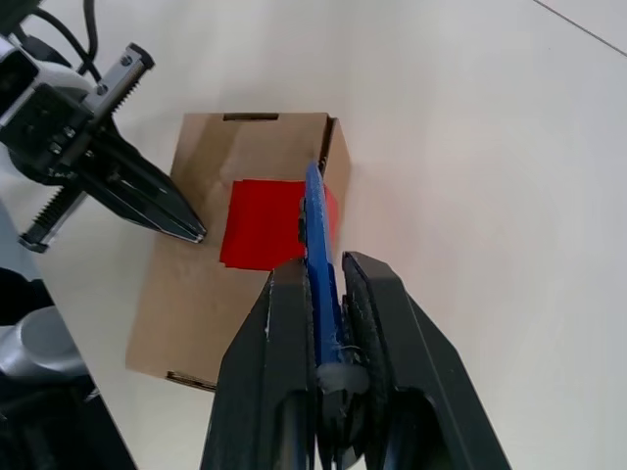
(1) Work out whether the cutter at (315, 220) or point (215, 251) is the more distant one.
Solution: Probably point (215, 251).
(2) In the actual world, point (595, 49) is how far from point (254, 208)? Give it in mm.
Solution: Roughly 235 mm.
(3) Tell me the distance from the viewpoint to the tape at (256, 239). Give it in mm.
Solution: 193 mm from the camera.
